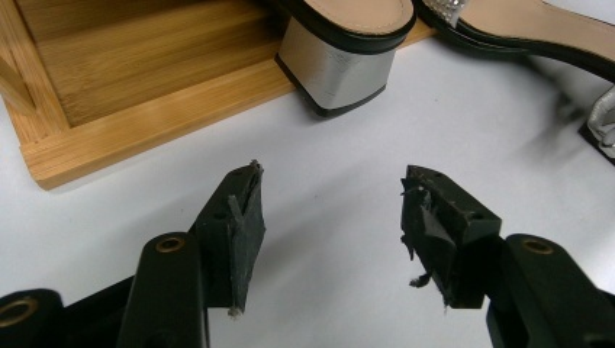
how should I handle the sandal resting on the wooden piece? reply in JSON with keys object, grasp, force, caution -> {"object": "sandal on the wooden piece", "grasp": "close the fingers on opposite sides of the block heel", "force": "gentle to moderate", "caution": "avoid scuffing the heel finish and don't drag it across the wood"}
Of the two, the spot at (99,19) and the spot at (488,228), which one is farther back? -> The more distant is the spot at (99,19).
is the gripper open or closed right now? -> The gripper is open, with a clear gap between its two fingers.
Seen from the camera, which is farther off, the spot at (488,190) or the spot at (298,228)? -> The spot at (488,190), by depth.
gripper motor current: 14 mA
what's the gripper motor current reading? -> The gripper motor current reads 14 mA.
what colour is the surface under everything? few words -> White to light grey
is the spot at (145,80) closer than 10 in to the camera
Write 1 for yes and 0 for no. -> 1
